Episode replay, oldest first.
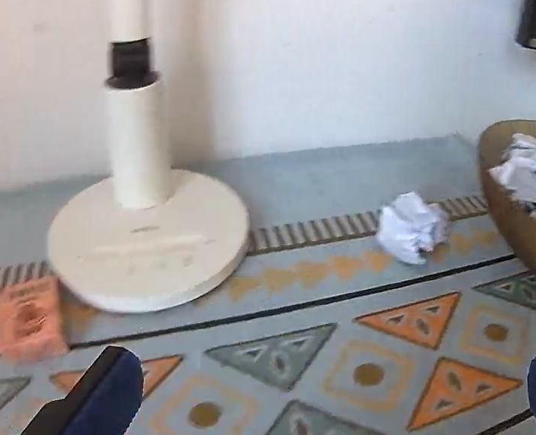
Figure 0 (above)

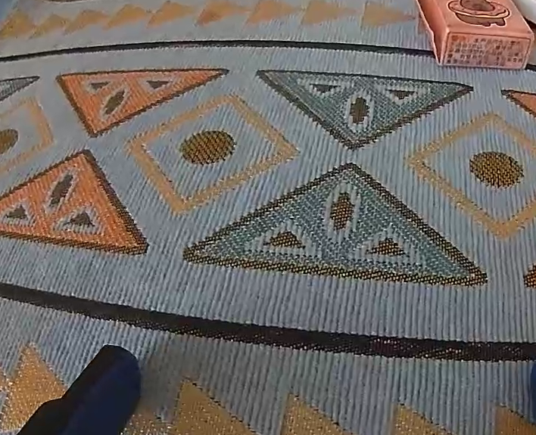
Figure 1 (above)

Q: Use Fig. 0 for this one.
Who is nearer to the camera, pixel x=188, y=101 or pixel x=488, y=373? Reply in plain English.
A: I'd say pixel x=488, y=373.
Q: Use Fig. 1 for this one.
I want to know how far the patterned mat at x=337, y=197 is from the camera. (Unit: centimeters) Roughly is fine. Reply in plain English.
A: About 14 centimeters from the camera.
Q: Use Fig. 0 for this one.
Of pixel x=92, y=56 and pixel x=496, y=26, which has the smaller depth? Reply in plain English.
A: That's pixel x=92, y=56.
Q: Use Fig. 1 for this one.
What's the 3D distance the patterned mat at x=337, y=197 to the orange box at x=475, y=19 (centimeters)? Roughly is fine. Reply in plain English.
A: The distance is about 10 centimeters.
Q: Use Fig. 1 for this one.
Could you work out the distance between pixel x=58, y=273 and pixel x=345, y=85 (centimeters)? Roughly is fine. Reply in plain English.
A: Around 12 centimeters, point to point.
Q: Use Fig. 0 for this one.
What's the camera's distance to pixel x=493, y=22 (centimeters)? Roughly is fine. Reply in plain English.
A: I'd say 42 centimeters.
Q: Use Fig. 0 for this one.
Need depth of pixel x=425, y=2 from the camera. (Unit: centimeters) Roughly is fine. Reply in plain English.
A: Close to 40 centimeters.
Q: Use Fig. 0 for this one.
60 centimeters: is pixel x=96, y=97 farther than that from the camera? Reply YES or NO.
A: NO
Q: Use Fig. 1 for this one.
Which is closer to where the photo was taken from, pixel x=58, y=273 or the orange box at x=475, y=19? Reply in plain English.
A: The nearer one is pixel x=58, y=273.
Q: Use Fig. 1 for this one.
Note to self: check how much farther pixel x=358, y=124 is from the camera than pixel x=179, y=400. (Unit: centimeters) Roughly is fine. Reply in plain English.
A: Just about 5 centimeters.
